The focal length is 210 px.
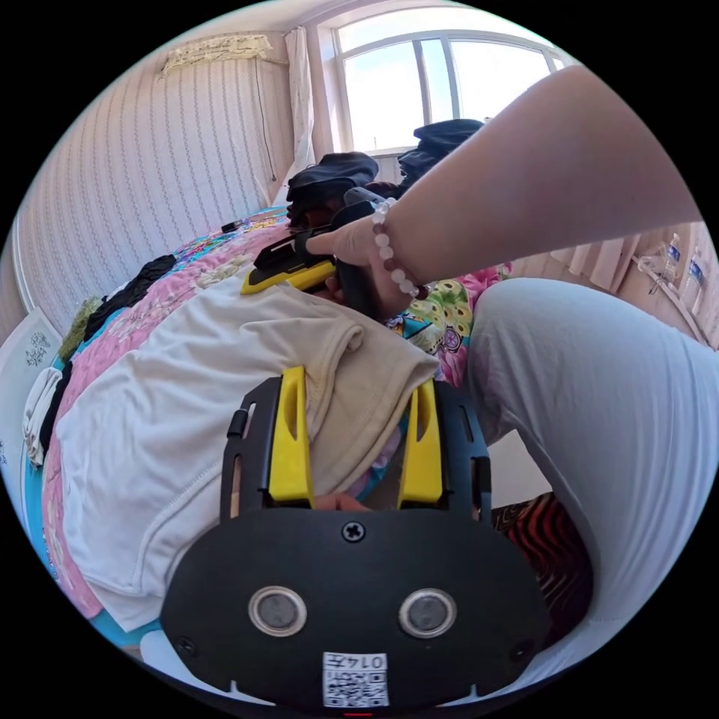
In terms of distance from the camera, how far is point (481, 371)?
0.294m

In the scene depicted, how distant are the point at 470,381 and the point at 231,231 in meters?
1.433

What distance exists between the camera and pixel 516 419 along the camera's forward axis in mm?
220

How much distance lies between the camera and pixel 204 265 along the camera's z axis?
507 millimetres

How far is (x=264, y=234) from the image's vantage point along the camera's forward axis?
60.8 centimetres

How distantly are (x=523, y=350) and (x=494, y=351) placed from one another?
0.150 feet

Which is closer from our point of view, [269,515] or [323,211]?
[269,515]

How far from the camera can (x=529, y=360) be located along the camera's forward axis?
205 mm

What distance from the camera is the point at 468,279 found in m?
0.333

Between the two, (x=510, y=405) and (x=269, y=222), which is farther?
(x=269, y=222)

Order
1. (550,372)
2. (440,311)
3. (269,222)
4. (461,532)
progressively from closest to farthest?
(461,532) < (550,372) < (440,311) < (269,222)

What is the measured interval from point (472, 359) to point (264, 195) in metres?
2.482

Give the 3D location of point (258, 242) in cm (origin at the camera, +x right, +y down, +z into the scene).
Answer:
(-32.8, -39.4, 55.2)

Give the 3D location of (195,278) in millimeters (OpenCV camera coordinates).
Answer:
(-477, -252, 458)

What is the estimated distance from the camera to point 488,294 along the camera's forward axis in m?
0.295

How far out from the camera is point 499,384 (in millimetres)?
250

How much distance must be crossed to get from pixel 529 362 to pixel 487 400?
11.4cm

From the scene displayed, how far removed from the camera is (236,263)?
0.463 m

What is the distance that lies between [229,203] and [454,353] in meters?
2.365

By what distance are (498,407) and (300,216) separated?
2.201 ft

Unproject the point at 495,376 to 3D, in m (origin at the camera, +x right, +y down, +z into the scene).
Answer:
(0.183, 0.012, 0.258)

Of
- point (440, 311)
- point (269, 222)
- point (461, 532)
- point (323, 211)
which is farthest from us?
point (269, 222)

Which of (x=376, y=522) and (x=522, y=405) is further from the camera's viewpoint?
(x=522, y=405)
